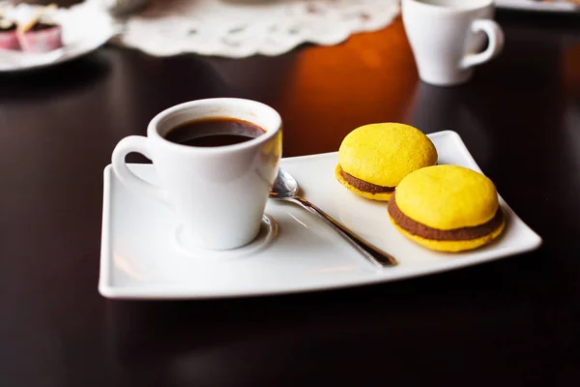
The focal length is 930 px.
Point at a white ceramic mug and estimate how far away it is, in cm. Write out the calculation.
Position in the image: (209, 173)
Endpoints: (118, 144), (269, 191)
Apparent size = sqrt((269 - 118)^2 + (191 - 144)^2) = 158 px
Real size ≈ 7.7 cm
Distance from the camera = focal length * real size / apparent size = 930 * 7.7 / 158 = 45.3 cm
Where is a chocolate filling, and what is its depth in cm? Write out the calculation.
Position in the image: (443, 233)
Endpoints: (394, 221), (497, 228)
Apparent size = sqrt((497 - 394)^2 + (228 - 221)^2) = 103 px
Real size ≈ 5.0 cm
Distance from the camera = focal length * real size / apparent size = 930 * 5.0 / 103 = 45.1 cm
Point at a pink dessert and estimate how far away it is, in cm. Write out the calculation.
Position in the image: (41, 38)
Endpoints: (18, 40), (61, 36)
Apparent size = sqrt((61 - 18)^2 + (40 - 36)^2) = 43 px
Real size ≈ 3.3 cm
Distance from the camera = focal length * real size / apparent size = 930 * 3.3 / 43 = 71.4 cm
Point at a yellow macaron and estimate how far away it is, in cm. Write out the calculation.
Position in the image: (447, 208)
Endpoints: (390, 201), (503, 216)
Apparent size = sqrt((503 - 390)^2 + (216 - 201)^2) = 114 px
Real size ≈ 5.6 cm
Distance from the camera = focal length * real size / apparent size = 930 * 5.6 / 114 = 45.7 cm
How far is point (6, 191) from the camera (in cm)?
54.1
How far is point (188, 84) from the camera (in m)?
0.699
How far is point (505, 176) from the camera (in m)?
0.561
